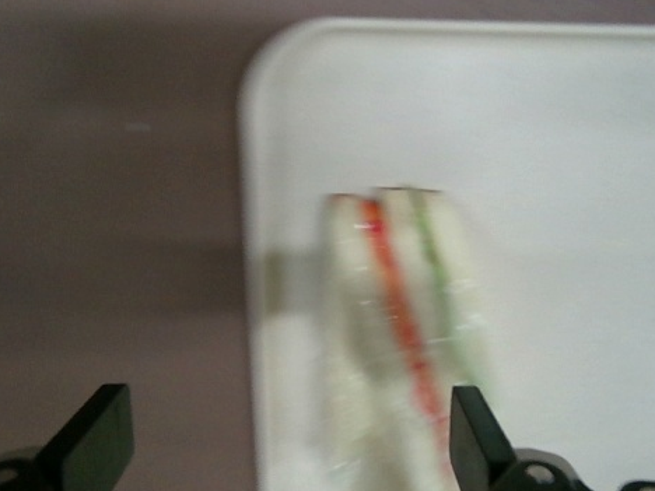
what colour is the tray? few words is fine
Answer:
White or off-white
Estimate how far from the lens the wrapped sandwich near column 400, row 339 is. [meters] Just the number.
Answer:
0.227
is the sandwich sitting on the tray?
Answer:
Yes, it's on the tray
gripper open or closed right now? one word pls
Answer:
Open
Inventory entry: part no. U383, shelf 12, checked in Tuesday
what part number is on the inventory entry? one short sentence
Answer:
The part number is U383.
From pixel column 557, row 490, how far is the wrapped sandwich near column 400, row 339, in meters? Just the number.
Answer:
0.126
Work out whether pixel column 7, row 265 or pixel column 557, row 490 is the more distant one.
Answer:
pixel column 7, row 265
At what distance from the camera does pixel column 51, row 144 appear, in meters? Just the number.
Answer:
0.217
